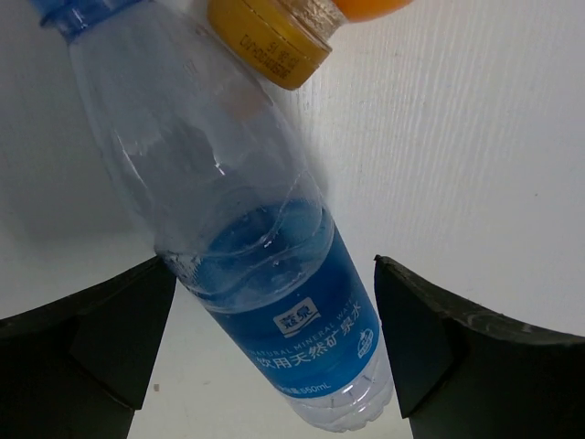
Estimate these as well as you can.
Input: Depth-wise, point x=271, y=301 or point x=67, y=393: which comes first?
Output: Point x=67, y=393.
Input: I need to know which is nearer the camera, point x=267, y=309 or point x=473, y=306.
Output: Point x=473, y=306.
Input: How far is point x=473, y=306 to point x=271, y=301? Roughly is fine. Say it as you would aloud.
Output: Six centimetres.
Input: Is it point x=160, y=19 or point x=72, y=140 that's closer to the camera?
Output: Point x=160, y=19.
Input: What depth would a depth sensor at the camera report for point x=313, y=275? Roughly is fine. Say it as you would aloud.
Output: Twelve centimetres.
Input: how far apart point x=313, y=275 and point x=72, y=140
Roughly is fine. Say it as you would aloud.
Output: Eleven centimetres.
